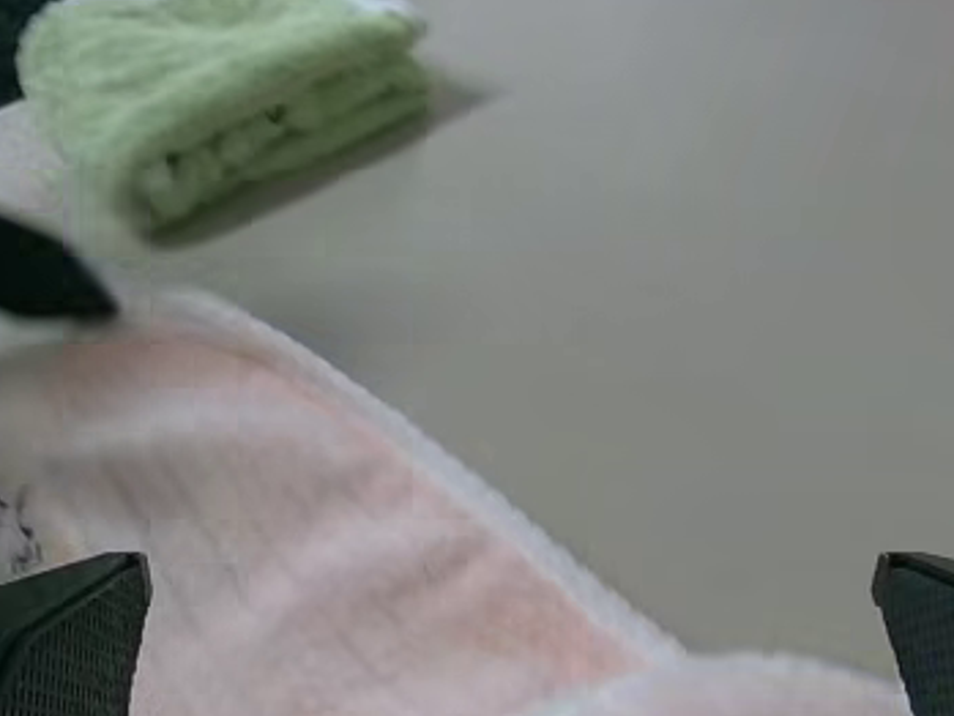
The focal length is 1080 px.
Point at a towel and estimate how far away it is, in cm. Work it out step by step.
Position in the image: (189, 91)
Opposite edges: (48, 141), (377, 0)
Size in pixels = √((377 - 48)² + (141 - 0)²) = 358 px
True size ≈ 14.8 cm
Depth = focal length × true size / size in pixels = 1080 × 14.8 / 358 = 44.6 cm
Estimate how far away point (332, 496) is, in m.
0.28
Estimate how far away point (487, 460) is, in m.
0.28
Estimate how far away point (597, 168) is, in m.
0.39
